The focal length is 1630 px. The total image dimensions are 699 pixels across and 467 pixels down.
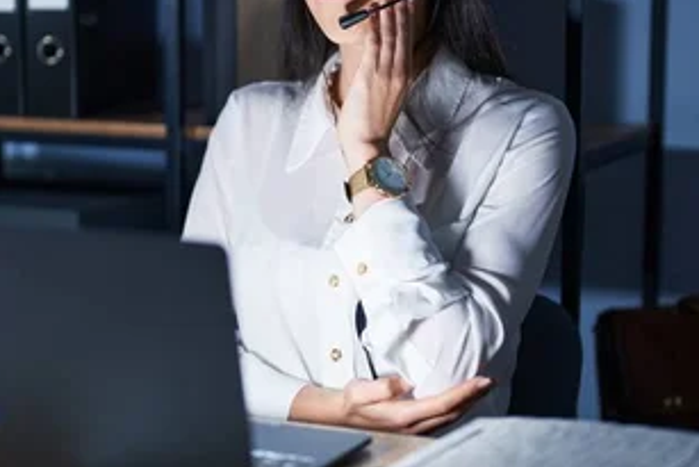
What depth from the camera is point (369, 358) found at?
1740mm

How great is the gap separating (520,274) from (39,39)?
38.8 inches

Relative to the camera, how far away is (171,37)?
2.23m

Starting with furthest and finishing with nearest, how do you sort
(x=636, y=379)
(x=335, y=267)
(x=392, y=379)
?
1. (x=636, y=379)
2. (x=335, y=267)
3. (x=392, y=379)

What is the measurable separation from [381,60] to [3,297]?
2.72 ft

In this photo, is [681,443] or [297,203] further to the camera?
[297,203]

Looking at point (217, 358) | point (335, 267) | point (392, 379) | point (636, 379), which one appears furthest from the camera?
point (636, 379)

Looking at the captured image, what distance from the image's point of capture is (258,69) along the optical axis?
2311 millimetres

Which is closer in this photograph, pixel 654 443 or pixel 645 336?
pixel 654 443

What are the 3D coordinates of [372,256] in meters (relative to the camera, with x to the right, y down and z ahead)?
(0.02, 0.02, 1.66)

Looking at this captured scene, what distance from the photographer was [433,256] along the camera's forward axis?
1646 mm

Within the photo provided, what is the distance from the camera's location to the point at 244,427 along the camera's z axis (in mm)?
1042

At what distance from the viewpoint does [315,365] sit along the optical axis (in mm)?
1807

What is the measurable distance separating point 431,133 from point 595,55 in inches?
26.6

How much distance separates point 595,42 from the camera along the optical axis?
2.43 metres

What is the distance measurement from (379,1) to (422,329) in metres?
0.40

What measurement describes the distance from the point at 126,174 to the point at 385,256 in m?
1.19

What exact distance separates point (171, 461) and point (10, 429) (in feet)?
0.40

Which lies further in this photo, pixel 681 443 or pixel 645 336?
pixel 645 336

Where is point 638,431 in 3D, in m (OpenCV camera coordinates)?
(0.20, 0.13, 1.12)

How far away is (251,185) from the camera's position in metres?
1.90

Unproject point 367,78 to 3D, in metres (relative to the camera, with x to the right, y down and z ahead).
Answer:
(0.02, -0.17, 1.80)

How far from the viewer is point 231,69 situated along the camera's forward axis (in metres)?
2.33
